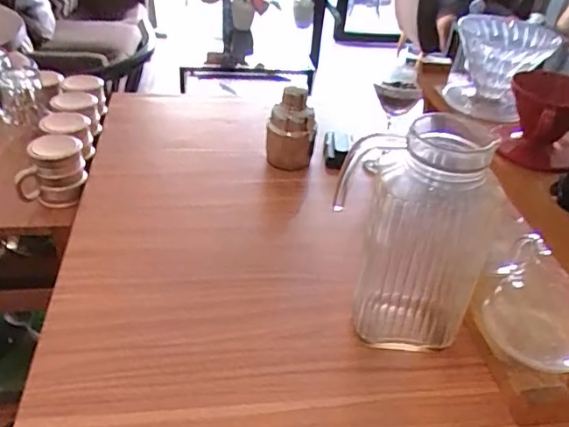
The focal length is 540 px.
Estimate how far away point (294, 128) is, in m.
0.825
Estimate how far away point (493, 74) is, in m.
0.572
